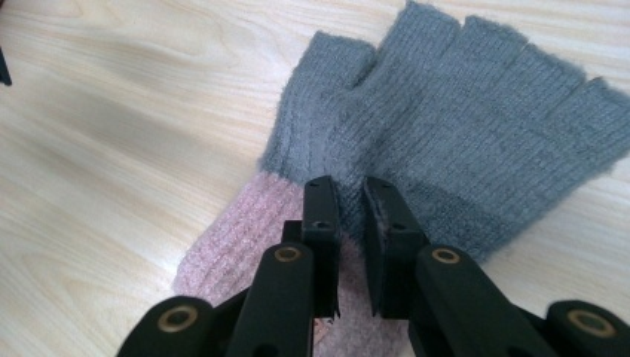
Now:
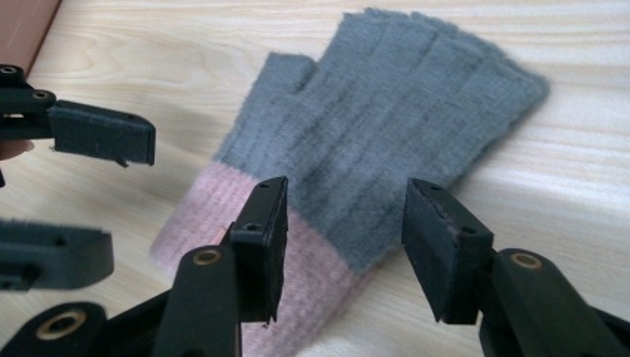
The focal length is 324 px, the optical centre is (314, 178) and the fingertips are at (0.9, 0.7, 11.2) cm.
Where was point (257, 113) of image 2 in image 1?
[304, 111]
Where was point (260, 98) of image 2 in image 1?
[305, 91]
